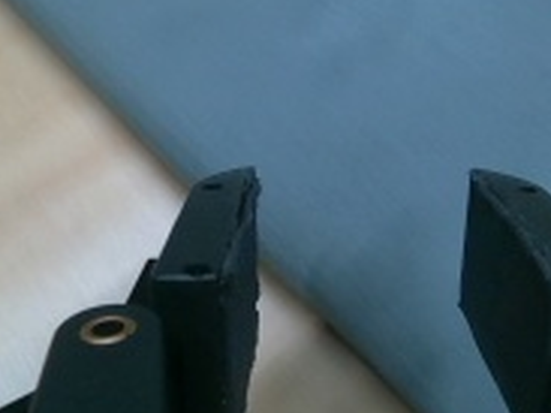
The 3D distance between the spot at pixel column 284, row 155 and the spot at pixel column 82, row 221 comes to 4.7 cm.
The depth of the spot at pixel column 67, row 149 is 15.2 cm.
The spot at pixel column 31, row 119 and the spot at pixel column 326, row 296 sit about 8.2 cm from each other.
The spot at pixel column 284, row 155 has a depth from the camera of 15.0 cm.
